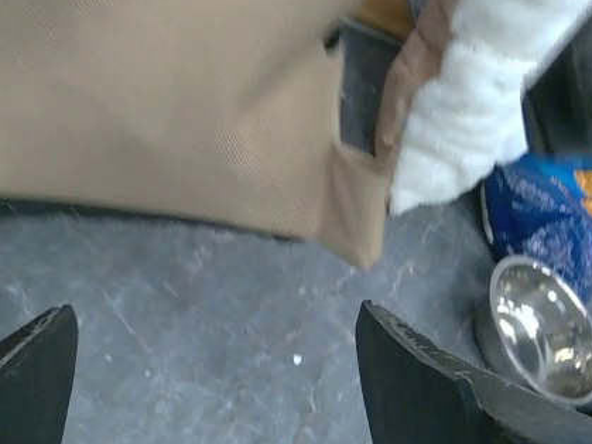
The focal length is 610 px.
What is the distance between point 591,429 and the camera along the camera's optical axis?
0.268ft

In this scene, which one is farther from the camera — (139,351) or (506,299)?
(506,299)

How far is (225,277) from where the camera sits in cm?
42.8

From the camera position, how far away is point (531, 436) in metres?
0.08

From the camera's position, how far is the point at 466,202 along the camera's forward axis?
0.63 m

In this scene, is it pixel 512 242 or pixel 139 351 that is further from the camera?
pixel 512 242

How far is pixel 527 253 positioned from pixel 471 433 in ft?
1.79

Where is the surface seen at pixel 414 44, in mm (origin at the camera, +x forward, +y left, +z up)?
(550, -101, 153)

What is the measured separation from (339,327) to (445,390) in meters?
0.37

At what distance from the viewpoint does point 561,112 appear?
0.10 meters

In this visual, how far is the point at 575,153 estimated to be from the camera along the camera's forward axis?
102 millimetres

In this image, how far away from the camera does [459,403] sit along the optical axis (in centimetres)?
9.0

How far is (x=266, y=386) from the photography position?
405 mm

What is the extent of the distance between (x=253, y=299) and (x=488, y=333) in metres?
0.21

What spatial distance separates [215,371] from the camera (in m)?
0.39

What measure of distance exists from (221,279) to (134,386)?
0.10m

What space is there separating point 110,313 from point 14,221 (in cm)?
8.2

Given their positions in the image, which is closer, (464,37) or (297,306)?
(297,306)

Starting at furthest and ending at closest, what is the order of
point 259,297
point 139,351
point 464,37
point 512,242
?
point 512,242
point 464,37
point 259,297
point 139,351

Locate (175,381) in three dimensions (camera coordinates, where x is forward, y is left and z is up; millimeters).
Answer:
(369, 75, -99)

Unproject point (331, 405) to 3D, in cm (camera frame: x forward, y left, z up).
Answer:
(42.6, -2.3, -12.8)

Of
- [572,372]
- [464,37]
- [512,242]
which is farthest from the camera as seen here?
[512,242]

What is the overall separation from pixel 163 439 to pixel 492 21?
14.72 inches
